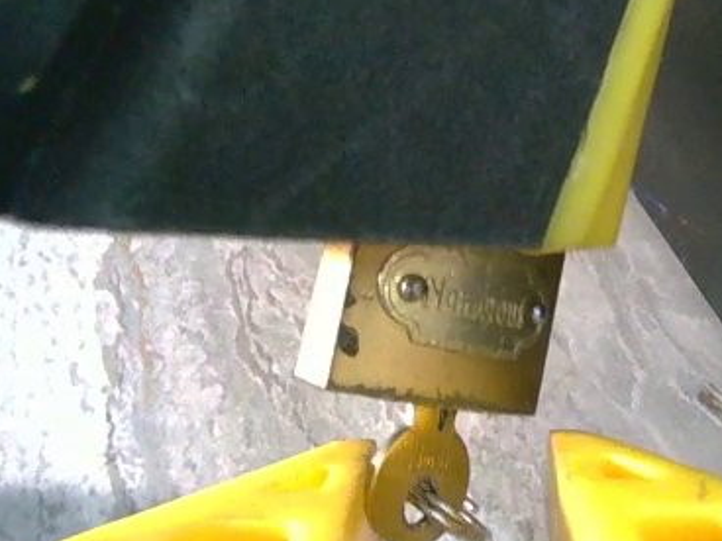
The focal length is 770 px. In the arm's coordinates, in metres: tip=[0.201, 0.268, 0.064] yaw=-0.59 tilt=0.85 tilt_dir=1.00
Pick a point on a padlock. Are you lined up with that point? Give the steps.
Padlock: pixel (440, 326)
Spot straight below the gripper: (466, 472)
Gap right in the picture ≈ -0.002 m
Gap up in the picture ≈ 0.014 m
Picture right, in the arm's axes = (cos(yaw), sin(yaw)) = (cos(-0.59), sin(-0.59)) = (0.831, -0.556)
Picture up, in the arm's axes = (-sin(yaw), cos(yaw)) = (0.556, 0.831)
Move = gap right × picture right + gap up × picture up = -0.002 × (0.831, -0.556) + 0.014 × (0.556, 0.831) = (0.006, 0.013) m
Target = tip + move = (0.201, 0.268) + (0.006, 0.013) = (0.207, 0.281) m
Length of the move = √(0.006² + 0.013²) = 0.014 m
Lined up (within 0.02 m)? 0.014 < 0.02, so yes
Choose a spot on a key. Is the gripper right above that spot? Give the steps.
Key: pixel (412, 479)
Spot straight below the gripper: (466, 472)
Gap right in the picture ≈ -0.006 m
Gap up in the picture ≈ 0.000 m
Picture right, in the arm's axes = (cos(yaw), sin(yaw)) = (cos(-0.59), sin(-0.59)) = (0.831, -0.556)
Picture up, in the arm's axes = (-sin(yaw), cos(yaw)) = (0.556, 0.831)
Move = gap right × picture right + gap up × picture up = -0.006 × (0.831, -0.556) + 0.000 × (0.556, 0.831) = (-0.005, 0.003) m
Target = tip + move = (0.201, 0.268) + (-0.005, 0.003) = (0.196, 0.271) m
Length of the move = √((-0.005)² + 0.003²) = 0.006 m
Lined up (within 0.02 m)? 0.006 < 0.02, so yes
